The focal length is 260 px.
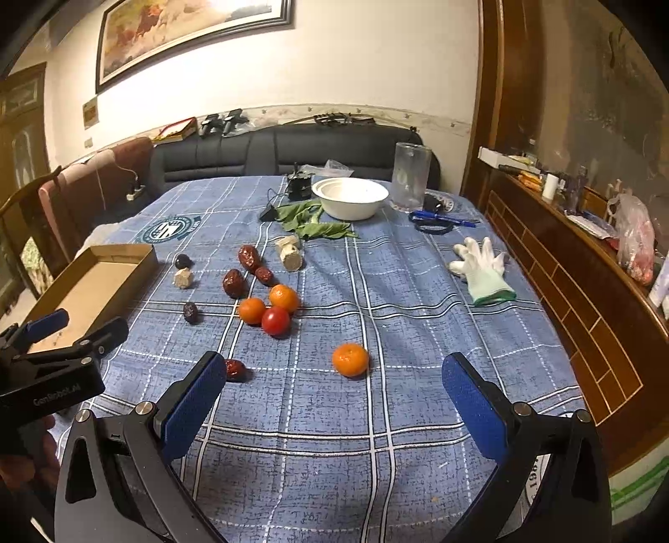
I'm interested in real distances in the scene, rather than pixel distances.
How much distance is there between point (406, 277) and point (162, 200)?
2.135 feet

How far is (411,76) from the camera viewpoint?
109.8 cm

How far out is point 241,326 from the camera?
0.27 m

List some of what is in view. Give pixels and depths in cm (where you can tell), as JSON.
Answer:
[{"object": "white bowl", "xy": [350, 196]}, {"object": "white glove", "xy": [481, 267], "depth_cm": 33.2}, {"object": "clear jug", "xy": [412, 176]}, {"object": "blue checked tablecloth", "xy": [418, 334], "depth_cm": 26.5}]

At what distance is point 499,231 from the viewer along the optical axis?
82.1cm

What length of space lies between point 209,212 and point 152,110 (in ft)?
5.57

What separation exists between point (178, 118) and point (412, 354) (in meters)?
1.98

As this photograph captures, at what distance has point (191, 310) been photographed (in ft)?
0.87

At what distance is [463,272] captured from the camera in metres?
0.33

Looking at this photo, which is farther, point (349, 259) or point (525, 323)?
point (349, 259)

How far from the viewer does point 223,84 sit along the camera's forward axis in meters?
1.18

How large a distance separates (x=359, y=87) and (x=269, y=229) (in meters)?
1.29

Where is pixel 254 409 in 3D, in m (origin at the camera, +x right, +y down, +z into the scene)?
(-0.068, 0.114, 0.196)

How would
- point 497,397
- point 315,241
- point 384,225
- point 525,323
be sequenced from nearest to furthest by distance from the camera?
1. point 497,397
2. point 525,323
3. point 315,241
4. point 384,225

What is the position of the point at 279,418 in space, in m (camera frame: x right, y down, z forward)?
(-0.045, 0.118, 0.190)

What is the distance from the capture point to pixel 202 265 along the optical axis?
1.170ft

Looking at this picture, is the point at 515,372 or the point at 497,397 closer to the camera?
the point at 497,397

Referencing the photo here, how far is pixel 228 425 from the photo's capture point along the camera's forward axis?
0.18 meters
